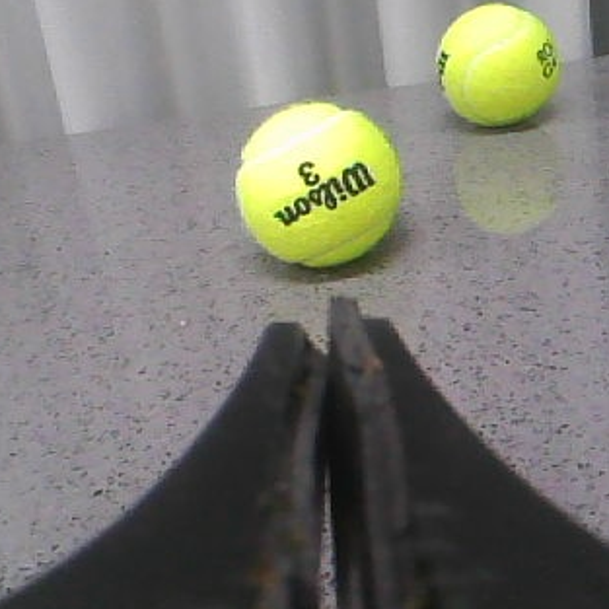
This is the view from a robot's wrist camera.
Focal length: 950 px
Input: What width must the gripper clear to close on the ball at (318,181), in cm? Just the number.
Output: 6
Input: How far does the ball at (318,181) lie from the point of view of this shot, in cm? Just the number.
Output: 37
